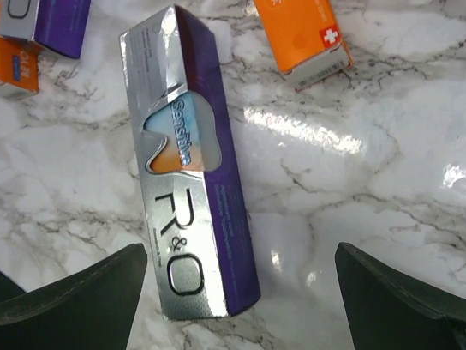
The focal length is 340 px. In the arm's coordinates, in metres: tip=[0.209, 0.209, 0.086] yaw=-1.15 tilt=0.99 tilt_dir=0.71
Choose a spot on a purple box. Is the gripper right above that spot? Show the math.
Purple box: at (53, 25)
Where the gripper would land: (287, 243)
Gap right in the picture ≈ -0.177 m
Gap up in the picture ≈ 0.170 m
Picture right, in the arm's axes = (cos(yaw), sin(yaw)) = (cos(-1.15), sin(-1.15)) = (0.408, -0.913)
Picture up, in the arm's axes = (-sin(yaw), cos(yaw)) = (0.913, 0.408)
Move = gap right · picture right + gap up · picture up = -0.177 · (0.408, -0.913) + 0.170 · (0.913, 0.408) = (0.083, 0.231) m
Goal = tip + move = (0.209, 0.209) + (0.083, 0.231) = (0.292, 0.440) m
Distance to move = √(0.083² + 0.231²) = 0.245 m
Lined up (within 0.02 m)? 0.245 ≥ 0.02, so no
